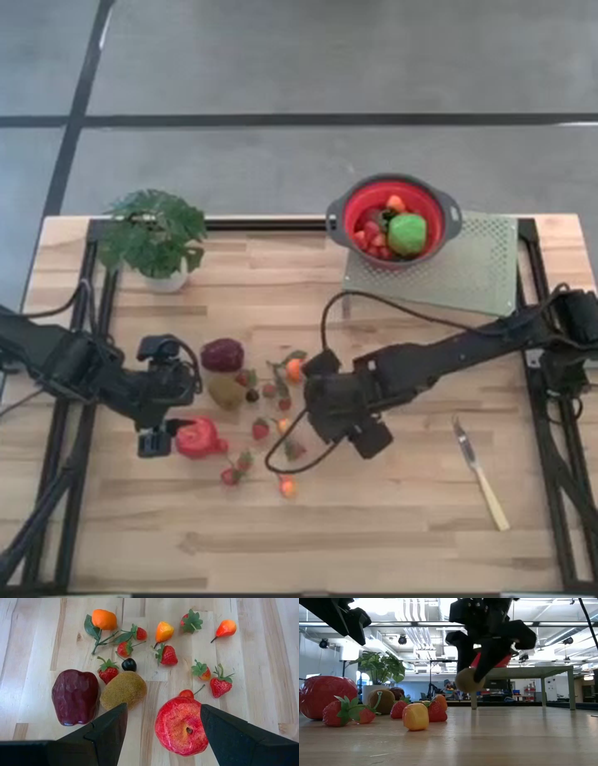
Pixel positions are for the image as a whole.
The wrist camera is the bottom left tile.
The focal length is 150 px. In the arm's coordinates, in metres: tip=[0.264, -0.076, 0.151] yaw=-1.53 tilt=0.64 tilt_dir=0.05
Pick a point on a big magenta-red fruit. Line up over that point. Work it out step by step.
Big magenta-red fruit: pixel (181, 725)
Where the gripper would land: (159, 718)
Gap right in the image ≈ 0.026 m
Gap up in the image ≈ -0.009 m
Image right, in the arm's axes = (cos(yaw), sin(yaw)) = (cos(-1.53), sin(-1.53)) = (0.041, -0.999)
Image up, in the arm's axes = (-sin(yaw), cos(yaw)) = (0.999, 0.041)
Move = gap right × image right + gap up × image up = 0.026 × (0.041, -0.999) + (-0.009) × (0.999, 0.041) = (-0.008, -0.026) m
Target = tip + move = (0.264, -0.076) + (-0.008, -0.026) = (0.256, -0.102) m
Distance to move = √((-0.008)² + (-0.026)²) = 0.027 m
Lined up before the move (within 0.02 m)? 0.027 ≥ 0.02, so no
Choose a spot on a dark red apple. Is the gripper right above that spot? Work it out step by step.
Dark red apple: pixel (75, 695)
Where the gripper would land: (159, 718)
Gap right in the image ≈ -0.116 m
Gap up in the image ≈ 0.031 m
Image right, in the arm's axes = (cos(yaw), sin(yaw)) = (cos(-1.53), sin(-1.53)) = (0.041, -0.999)
Image up, in the arm's axes = (-sin(yaw), cos(yaw)) = (0.999, 0.041)
Move = gap right × image right + gap up × image up = -0.116 × (0.041, -0.999) + 0.031 × (0.999, 0.041) = (0.026, 0.117) m
Target = tip + move = (0.264, -0.076) + (0.026, 0.117) = (0.290, 0.041) m
Distance to move = √(0.026² + 0.117²) = 0.120 m
Lined up (within 0.02 m)? 0.120 ≥ 0.02, so no
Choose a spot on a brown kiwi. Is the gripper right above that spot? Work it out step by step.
Brown kiwi: pixel (124, 689)
Where the gripper would land: (159, 718)
Gap right in the image ≈ -0.048 m
Gap up in the image ≈ 0.041 m
Image right, in the arm's axes = (cos(yaw), sin(yaw)) = (cos(-1.53), sin(-1.53)) = (0.041, -0.999)
Image up, in the arm's axes = (-sin(yaw), cos(yaw)) = (0.999, 0.041)
Move = gap right × image right + gap up × image up = -0.048 × (0.041, -0.999) + 0.041 × (0.999, 0.041) = (0.039, 0.050) m
Target = tip + move = (0.264, -0.076) + (0.039, 0.050) = (0.303, -0.026) m
Distance to move = √(0.039² + 0.050²) = 0.063 m
Lined up (within 0.02 m)? 0.063 ≥ 0.02, so no
